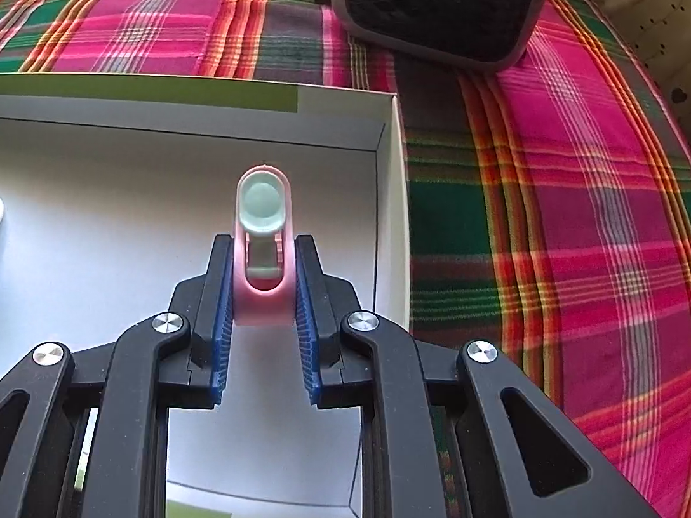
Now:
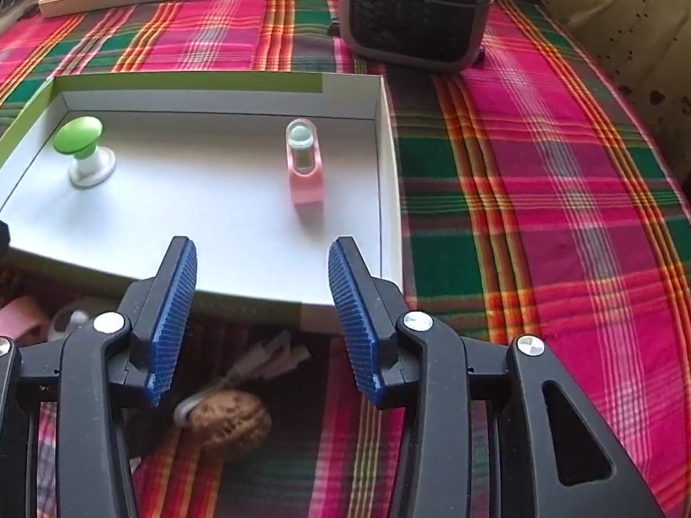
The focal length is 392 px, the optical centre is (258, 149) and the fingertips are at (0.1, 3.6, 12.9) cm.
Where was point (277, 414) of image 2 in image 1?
out of view
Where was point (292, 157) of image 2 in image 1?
[244, 245]
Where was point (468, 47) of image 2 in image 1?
[516, 41]
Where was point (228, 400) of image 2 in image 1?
out of view
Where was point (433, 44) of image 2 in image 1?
[466, 34]
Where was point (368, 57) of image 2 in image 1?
[369, 42]
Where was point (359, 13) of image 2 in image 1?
out of view
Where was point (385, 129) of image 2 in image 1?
[394, 175]
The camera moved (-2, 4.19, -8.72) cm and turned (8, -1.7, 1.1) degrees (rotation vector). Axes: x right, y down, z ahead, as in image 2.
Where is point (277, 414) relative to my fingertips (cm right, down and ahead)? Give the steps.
Match in image 1: out of view, so can't triangulate
Depth by eye ~ 13.4 cm
Right of the camera ~ 0.8 cm
Down from the camera ~ 10.9 cm
From the fingertips = (right, down, depth) - fingertips = (0.8, 10.9, 13.4) - (0.1, 3.6, 12.9) = (0.7, 7.3, 0.5) cm
Between the fingers? no
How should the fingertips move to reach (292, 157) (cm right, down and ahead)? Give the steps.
Match in image 1: (244, 245)
Lens distortion: small
Corrected for the turn = (244, 245) rotated by (-8, 1.7, -1.1) degrees = (258, 306)
Shift in y = 306 - 157 = 149 px
Pixels from centre = 306 - 149 = 157 px
Depth = (focal length * move down - pixels from centre * move ahead) / shift = (392 * 4.19 - 157 * (-8.72)) / 149 = (1642.48 - (-1369.04)) / 149 = 3011.52 / 149 = 20.2 cm
Right of the camera = (x - centre x) * depth / focal length = (292 - 258) * 20.2 / 392 = 1.8 cm
Down from the camera = (y - centre y) * depth / focal length = (157 - 149) * 20.2 / 392 = 0.4 cm
From the fingertips = (right, down, depth) - fingertips = (1.8, 0.4, 20.2) - (0.1, 3.6, 12.9) = (1.7, -3.2, 7.3) cm
Between the fingers? no
